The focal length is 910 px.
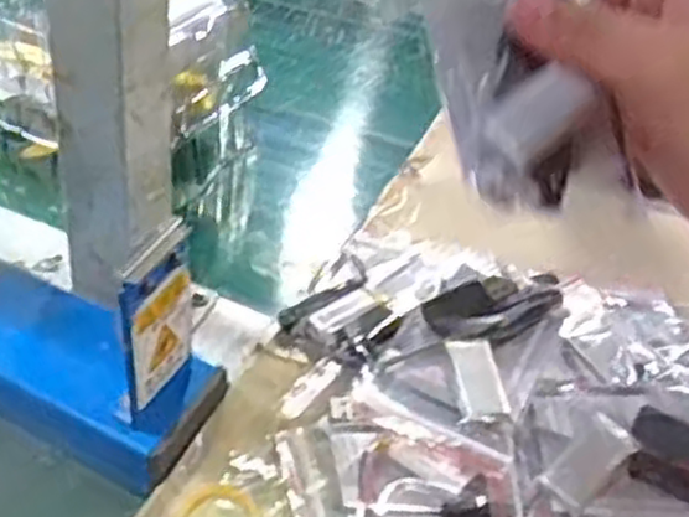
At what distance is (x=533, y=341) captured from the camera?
0.419m

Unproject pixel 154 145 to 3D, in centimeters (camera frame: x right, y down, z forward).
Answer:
(-8.9, -5.3, 41.6)

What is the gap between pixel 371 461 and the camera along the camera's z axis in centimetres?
39.1

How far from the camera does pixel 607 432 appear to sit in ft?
1.271

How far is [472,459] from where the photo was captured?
38.1cm

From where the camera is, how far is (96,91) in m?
0.382

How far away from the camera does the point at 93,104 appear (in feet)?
1.271

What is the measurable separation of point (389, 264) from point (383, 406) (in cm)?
10.6

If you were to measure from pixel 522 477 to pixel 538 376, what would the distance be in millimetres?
48

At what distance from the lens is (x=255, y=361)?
43.6 cm

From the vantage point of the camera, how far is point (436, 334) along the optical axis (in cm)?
42.5

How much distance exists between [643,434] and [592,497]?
0.107ft

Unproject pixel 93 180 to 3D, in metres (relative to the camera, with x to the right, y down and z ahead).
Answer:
(-0.118, -0.036, 0.413)

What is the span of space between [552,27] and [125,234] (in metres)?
0.231

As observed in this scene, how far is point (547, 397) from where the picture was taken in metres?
0.408

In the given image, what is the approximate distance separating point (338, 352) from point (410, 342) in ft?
0.115

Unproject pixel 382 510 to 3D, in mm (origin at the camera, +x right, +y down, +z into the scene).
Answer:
(13, 98, 374)
